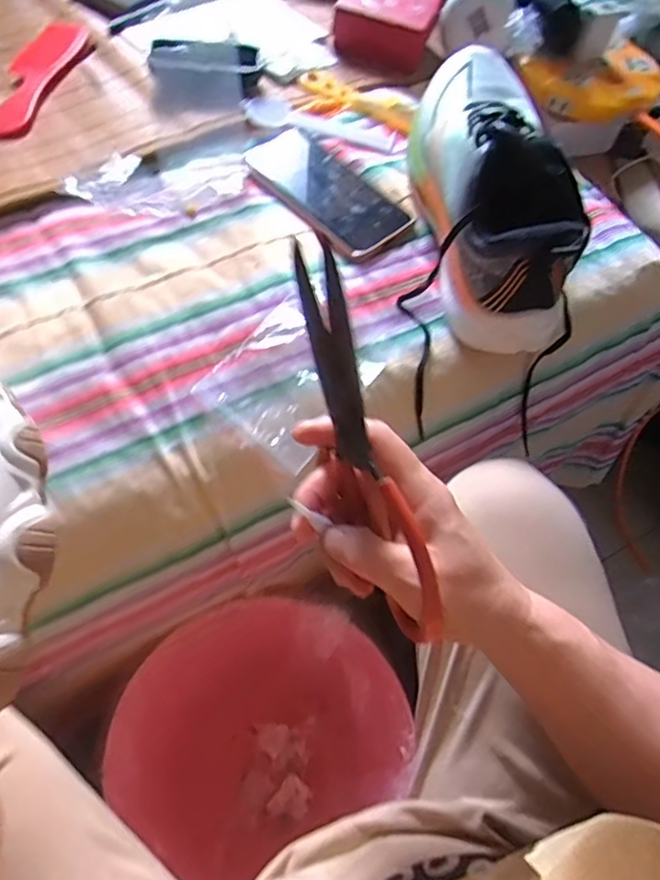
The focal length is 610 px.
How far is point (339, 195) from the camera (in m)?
0.55
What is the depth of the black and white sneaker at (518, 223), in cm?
49.3
